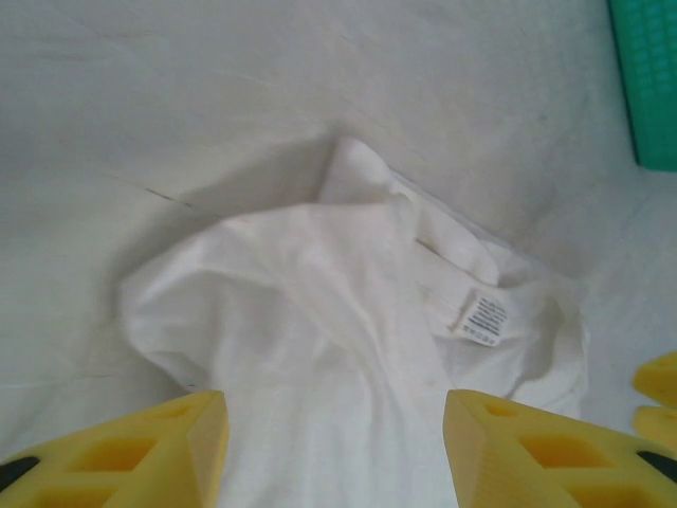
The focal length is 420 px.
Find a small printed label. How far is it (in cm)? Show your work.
Location: (482, 320)
Opposite edges: (474, 341), (495, 300)
Apparent size = √((495 - 474)² + (341 - 300)²) = 46 px
Real size ≈ 2.4 cm
Depth = focal length · real size / apparent size = 420 · 2.4 / 46 = 21.9 cm
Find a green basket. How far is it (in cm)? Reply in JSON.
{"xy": [645, 23], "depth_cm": 34.2}
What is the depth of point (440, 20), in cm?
24.2
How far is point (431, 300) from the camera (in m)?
0.209
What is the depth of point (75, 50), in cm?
14.0
